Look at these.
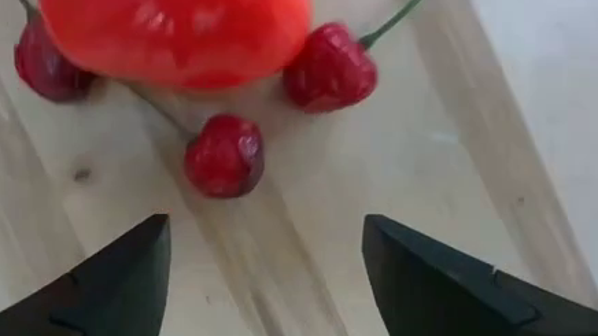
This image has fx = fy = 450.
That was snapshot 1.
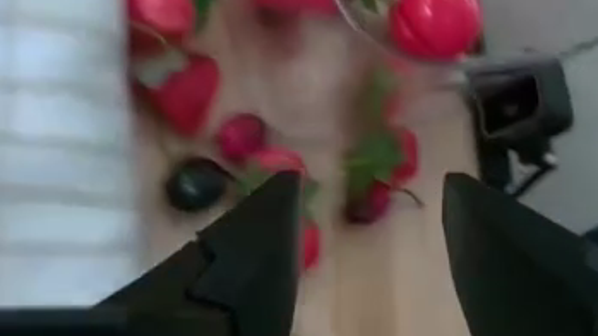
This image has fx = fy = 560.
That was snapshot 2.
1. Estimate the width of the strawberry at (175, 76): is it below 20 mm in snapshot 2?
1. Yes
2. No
2
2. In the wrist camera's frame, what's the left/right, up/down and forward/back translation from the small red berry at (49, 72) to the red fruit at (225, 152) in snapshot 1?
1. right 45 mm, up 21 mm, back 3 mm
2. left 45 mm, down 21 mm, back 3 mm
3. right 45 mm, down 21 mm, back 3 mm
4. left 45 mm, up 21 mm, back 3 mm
3
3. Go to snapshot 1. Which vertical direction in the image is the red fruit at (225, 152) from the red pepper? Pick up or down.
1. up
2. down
2
